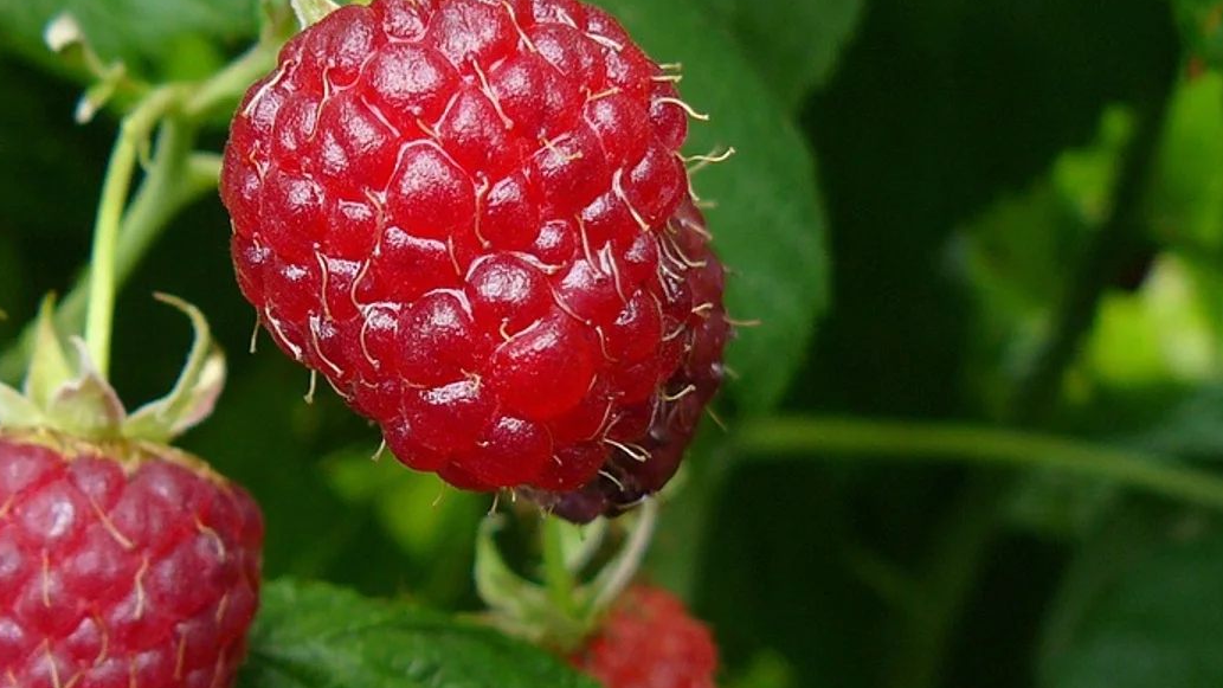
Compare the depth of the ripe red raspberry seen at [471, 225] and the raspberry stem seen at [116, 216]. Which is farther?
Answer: the raspberry stem
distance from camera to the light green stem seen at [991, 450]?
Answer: 21.0 centimeters
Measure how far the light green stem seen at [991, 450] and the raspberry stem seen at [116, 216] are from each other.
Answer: 9.7 centimeters
